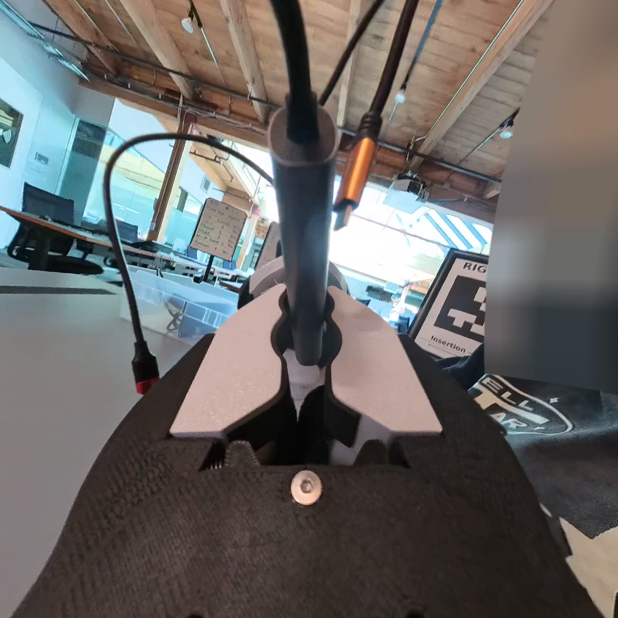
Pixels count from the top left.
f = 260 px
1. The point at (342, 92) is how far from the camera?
2.95 metres
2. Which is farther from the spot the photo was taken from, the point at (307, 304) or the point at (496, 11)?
the point at (496, 11)
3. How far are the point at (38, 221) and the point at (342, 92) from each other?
3.16 metres
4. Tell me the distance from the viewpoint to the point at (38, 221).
1.89 metres
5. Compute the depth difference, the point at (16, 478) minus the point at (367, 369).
0.08 metres
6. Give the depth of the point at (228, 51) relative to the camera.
3.31 metres
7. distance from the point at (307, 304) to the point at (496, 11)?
3.39 metres
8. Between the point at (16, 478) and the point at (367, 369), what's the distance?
0.22 metres
